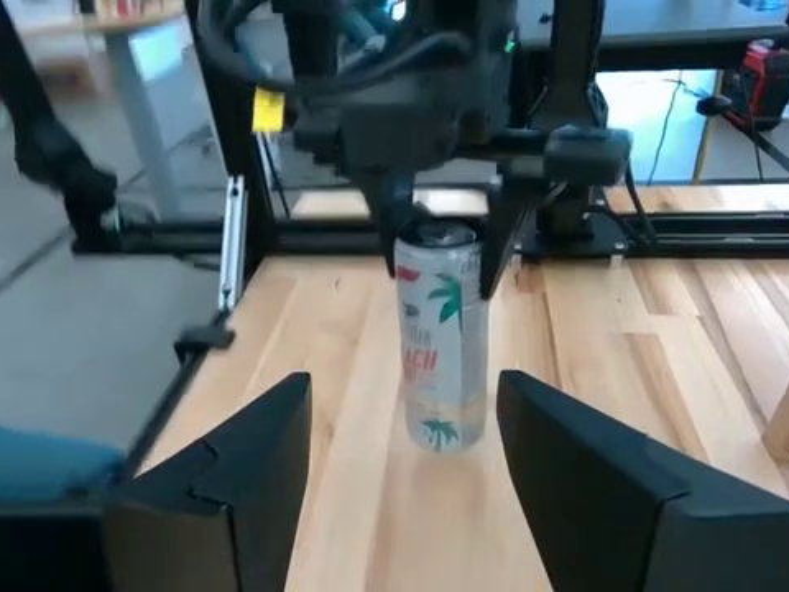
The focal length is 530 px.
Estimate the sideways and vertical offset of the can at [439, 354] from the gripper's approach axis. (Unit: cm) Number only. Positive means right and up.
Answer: +4, -9
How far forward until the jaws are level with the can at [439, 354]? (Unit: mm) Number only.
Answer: 201
